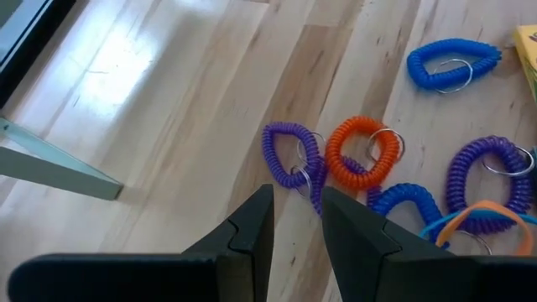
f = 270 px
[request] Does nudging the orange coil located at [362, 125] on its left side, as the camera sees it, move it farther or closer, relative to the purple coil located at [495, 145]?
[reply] Closer.
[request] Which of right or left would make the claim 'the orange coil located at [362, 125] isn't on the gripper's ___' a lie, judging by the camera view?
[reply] Right.
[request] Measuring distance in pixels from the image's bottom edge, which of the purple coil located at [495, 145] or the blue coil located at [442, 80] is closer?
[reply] The purple coil.
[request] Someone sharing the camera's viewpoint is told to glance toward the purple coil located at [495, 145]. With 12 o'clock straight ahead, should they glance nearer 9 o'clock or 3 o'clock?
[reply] 3 o'clock.
